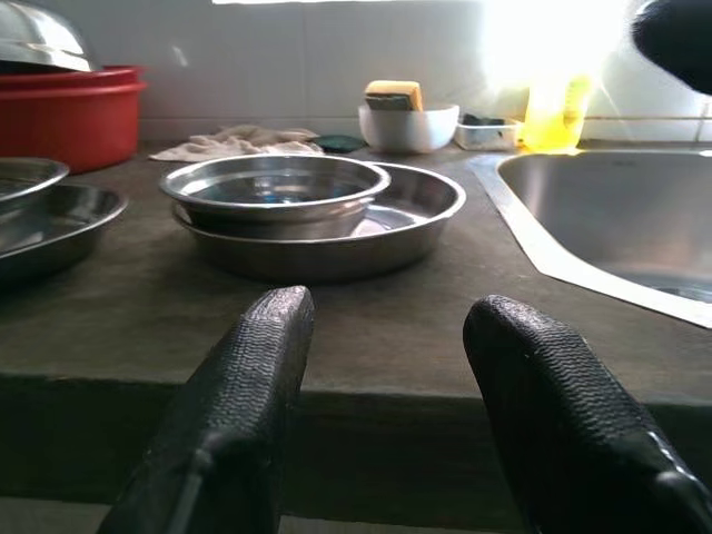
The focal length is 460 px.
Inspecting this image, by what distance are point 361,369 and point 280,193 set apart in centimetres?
18.6

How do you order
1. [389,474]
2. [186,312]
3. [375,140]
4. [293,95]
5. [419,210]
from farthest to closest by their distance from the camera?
1. [293,95]
2. [375,140]
3. [419,210]
4. [186,312]
5. [389,474]

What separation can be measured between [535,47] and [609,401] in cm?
68.1

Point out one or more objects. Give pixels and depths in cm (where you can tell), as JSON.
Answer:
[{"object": "steel bowl", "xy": [275, 189], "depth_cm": 33.2}, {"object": "shallow steel plate", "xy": [428, 213]}]

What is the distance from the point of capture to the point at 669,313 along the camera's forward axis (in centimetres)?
21.9

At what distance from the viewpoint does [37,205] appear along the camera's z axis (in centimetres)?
25.9

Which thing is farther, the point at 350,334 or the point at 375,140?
the point at 375,140

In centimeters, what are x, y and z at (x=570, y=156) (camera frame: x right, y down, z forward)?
(28.3, -14.6, 61.5)

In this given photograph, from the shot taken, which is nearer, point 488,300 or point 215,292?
point 488,300

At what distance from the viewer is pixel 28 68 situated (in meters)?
0.467

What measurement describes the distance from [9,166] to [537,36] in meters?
0.628

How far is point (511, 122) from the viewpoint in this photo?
64.4 cm

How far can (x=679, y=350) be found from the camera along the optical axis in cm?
19.3

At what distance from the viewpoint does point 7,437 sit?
0.641 feet

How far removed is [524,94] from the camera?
2.152ft

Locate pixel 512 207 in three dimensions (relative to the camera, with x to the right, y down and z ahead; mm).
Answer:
(127, -47, 383)

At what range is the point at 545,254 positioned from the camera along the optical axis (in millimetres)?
290

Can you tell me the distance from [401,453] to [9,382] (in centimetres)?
16.3
